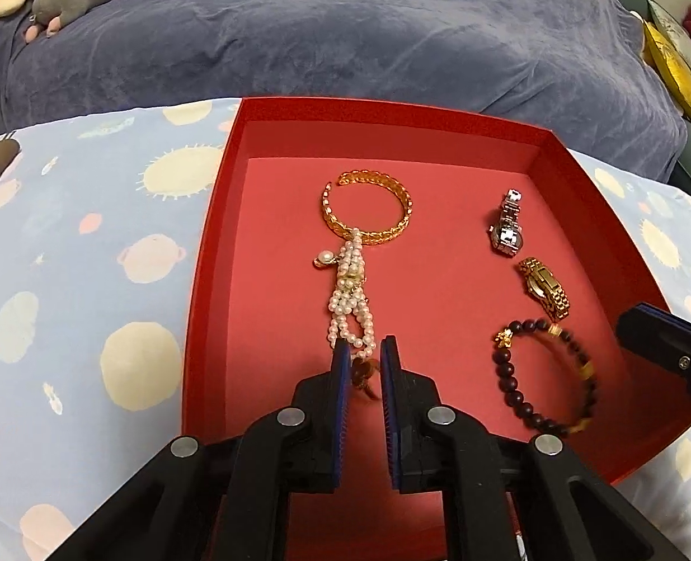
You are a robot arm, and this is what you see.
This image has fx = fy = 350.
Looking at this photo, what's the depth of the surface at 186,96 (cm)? Roughly 61.5 cm.
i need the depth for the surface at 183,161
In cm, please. Roughly 22.5 cm.
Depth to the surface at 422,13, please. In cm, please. Roughly 58.1 cm.
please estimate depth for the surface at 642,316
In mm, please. Roughly 103 mm.
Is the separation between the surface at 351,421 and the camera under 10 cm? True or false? False.
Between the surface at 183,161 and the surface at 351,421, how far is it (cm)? Roughly 20.8 cm.
